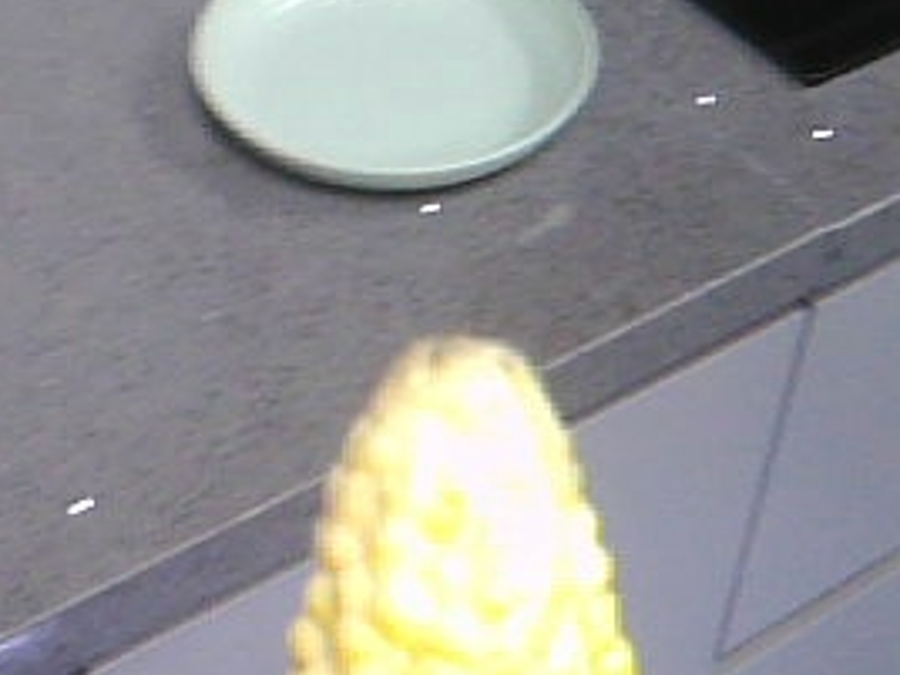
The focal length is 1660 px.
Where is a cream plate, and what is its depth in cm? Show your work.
Pixel: (381, 62)
Edge pixels: (193, 62), (596, 62)
Size in the image = 596 - 193 = 403 px
Actual size: about 19.7 cm
Distance = focal length * actual size / size in the image = 1660 * 19.7 / 403 = 81.1 cm
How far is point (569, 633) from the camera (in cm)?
10.9
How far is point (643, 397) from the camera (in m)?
0.788
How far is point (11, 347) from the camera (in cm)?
70.4
